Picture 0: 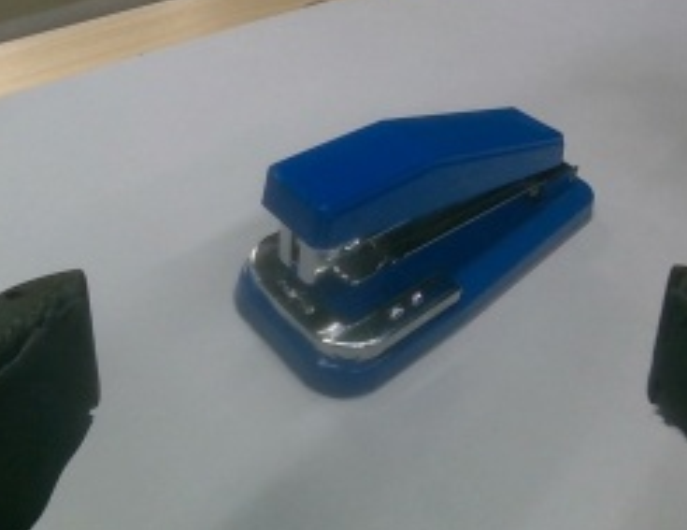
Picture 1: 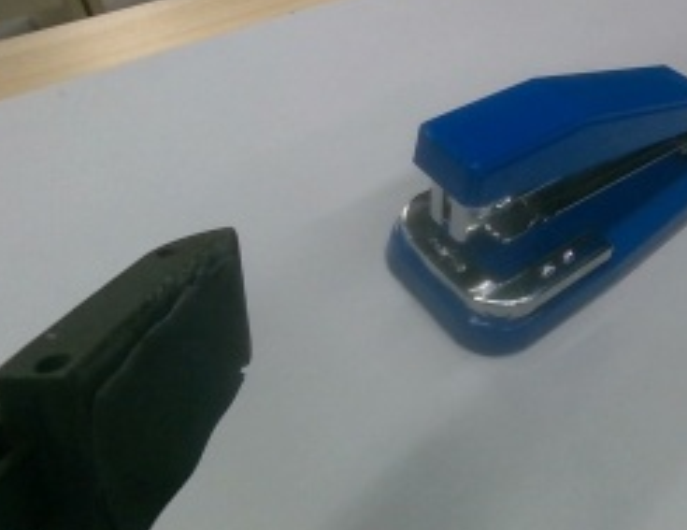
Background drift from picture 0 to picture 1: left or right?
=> right
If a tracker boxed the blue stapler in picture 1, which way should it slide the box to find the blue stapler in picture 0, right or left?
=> left
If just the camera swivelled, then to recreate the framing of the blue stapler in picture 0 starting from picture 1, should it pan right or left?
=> right
